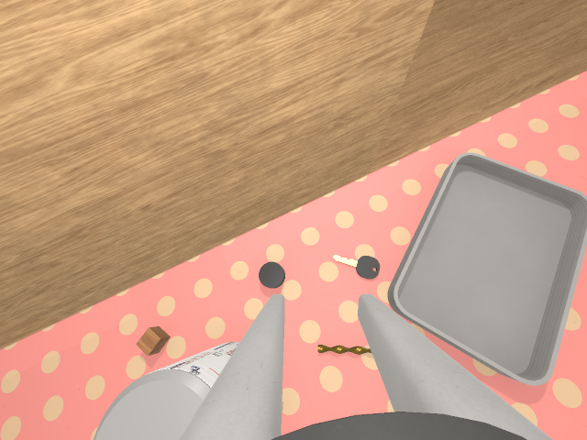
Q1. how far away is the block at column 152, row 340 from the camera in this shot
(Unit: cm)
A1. It's 22.0 cm away.

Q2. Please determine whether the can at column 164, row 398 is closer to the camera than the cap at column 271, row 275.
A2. yes

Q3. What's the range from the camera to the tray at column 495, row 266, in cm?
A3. I'd estimate 22.4 cm.

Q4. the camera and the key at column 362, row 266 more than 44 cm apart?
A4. no

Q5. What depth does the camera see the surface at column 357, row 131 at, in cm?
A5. About 83.4 cm.

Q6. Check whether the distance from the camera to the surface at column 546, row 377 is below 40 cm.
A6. yes

